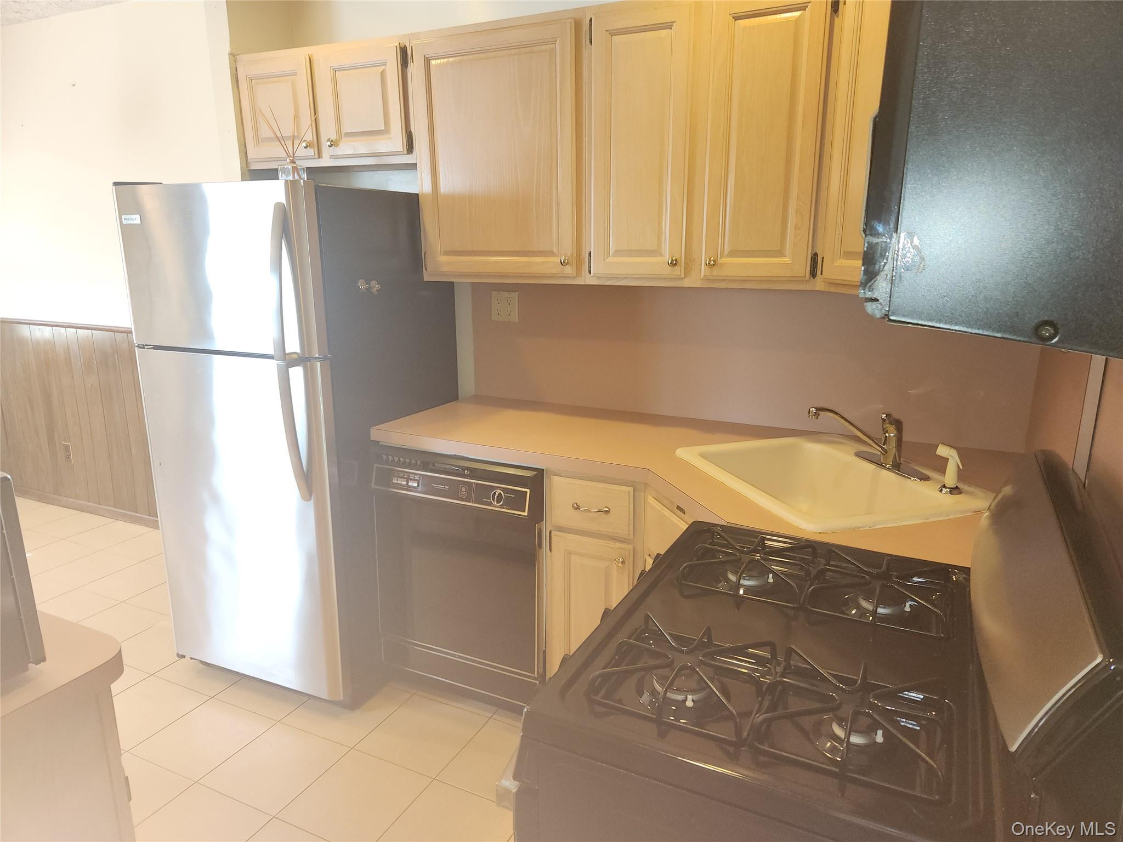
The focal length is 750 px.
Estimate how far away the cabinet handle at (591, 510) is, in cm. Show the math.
Endpoints: (571, 506), (610, 511)
Real span ≈ 11.1 cm
Span in pixels = √((610 − 571)² + (511 − 506)²) = 39 px
Distance from the camera = focal length × real span / span in pixels = 750 × 11.1 / 39 = 213.5 cm
